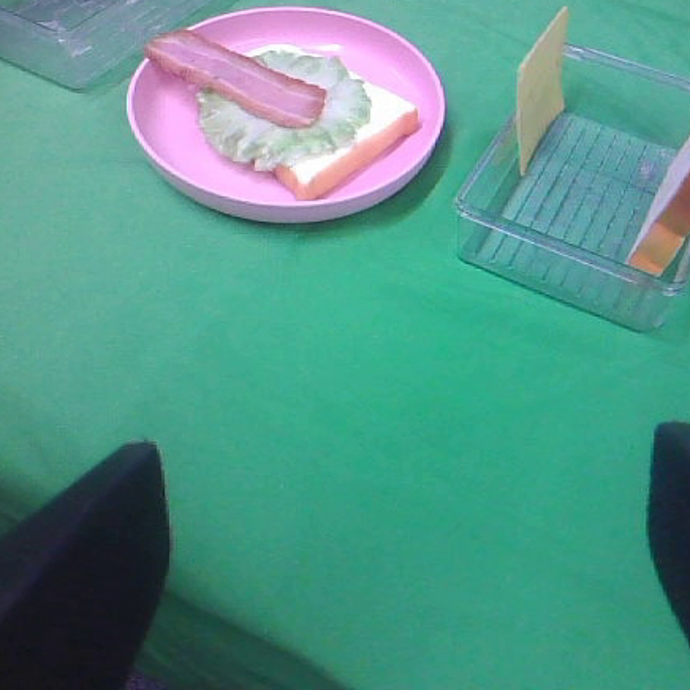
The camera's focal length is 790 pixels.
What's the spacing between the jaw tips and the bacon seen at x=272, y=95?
42.6 centimetres
